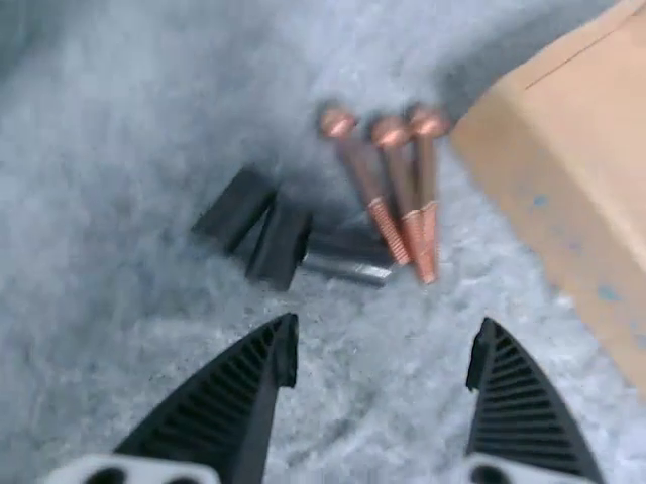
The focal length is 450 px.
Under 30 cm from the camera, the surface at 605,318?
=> Yes
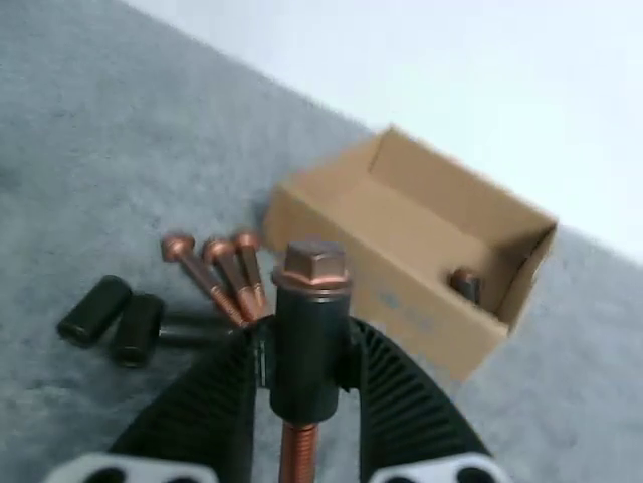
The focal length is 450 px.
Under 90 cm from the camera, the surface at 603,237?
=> Yes
